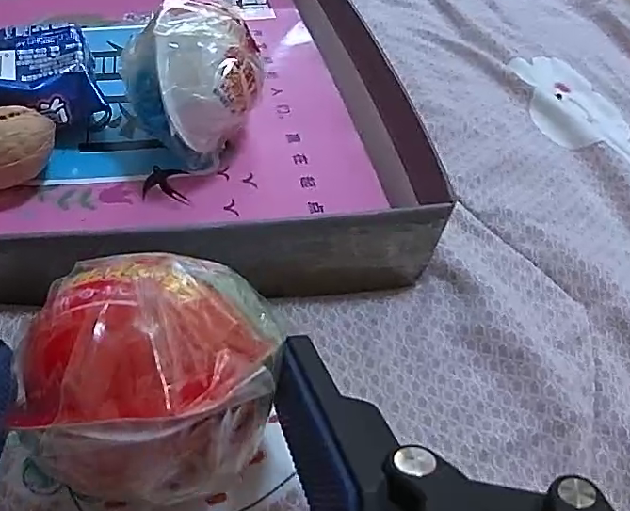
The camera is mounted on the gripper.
[request] Which is the more faraway one, pixel (155, 378) or pixel (625, 255)?
Options: pixel (155, 378) | pixel (625, 255)
[reply] pixel (625, 255)
[request] Compare the depth of pixel (322, 279) and pixel (172, 291); which is closer to the camera?
Options: pixel (322, 279) | pixel (172, 291)
[reply] pixel (172, 291)
[request] Camera distance of pixel (120, 406)?
Options: 2.1 cm | 9.6 cm | 20.2 cm | 4.5 cm
[reply] 9.6 cm
[request] From this vantage point, how far off is pixel (511, 222)?
Options: 9.9 cm | 21.4 cm
[reply] 21.4 cm
